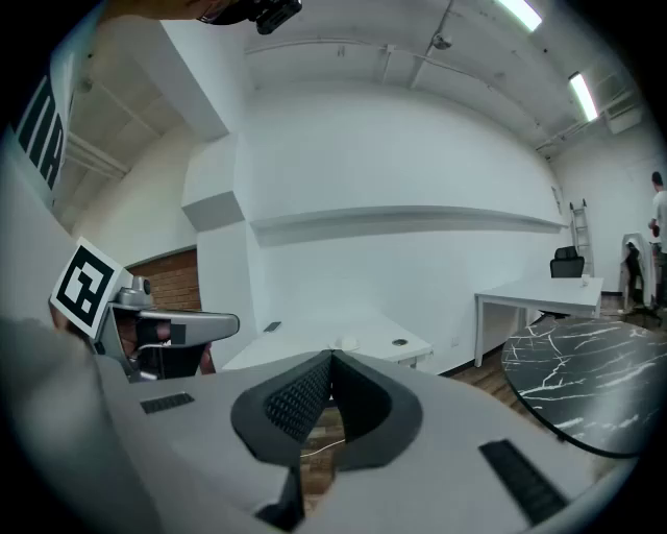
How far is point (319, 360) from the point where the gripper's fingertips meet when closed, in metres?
0.017

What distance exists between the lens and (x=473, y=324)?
44.33 inches

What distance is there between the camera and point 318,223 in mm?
1100

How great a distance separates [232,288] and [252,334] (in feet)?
1.015

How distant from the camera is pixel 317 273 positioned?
109.0cm

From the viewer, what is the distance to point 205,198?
0.750m

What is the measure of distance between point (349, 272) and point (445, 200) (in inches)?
36.18

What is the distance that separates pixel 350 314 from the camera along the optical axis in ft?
3.575

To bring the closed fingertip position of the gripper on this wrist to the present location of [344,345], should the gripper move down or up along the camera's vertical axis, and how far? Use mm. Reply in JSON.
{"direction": "down", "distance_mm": 258}

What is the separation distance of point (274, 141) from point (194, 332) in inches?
53.82

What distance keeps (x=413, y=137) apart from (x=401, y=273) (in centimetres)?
116.4

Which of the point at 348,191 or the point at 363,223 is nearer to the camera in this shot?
the point at 348,191

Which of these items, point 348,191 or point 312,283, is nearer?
point 348,191

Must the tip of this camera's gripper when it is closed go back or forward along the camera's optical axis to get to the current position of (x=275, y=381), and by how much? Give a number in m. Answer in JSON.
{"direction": "back", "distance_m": 0.045}

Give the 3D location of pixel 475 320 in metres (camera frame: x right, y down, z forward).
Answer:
(1.307, 0.465, 1.128)

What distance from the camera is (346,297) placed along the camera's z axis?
1093 millimetres

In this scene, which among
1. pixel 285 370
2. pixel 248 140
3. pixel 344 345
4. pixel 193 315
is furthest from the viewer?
pixel 248 140

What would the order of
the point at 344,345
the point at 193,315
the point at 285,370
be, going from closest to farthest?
the point at 285,370 < the point at 193,315 < the point at 344,345

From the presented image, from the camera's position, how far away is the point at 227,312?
867mm

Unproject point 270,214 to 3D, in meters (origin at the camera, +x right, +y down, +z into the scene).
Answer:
(-0.407, -0.357, 0.927)

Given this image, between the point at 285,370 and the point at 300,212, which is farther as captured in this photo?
the point at 300,212

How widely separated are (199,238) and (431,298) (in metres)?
1.779

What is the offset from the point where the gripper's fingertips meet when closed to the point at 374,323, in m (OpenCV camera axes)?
(0.241, 0.259, 0.770)

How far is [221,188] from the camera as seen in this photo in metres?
0.758

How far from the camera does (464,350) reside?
1.114 m

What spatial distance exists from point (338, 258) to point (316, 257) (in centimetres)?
15.4

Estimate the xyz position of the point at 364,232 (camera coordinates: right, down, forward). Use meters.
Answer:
(0.216, -0.279, 1.112)
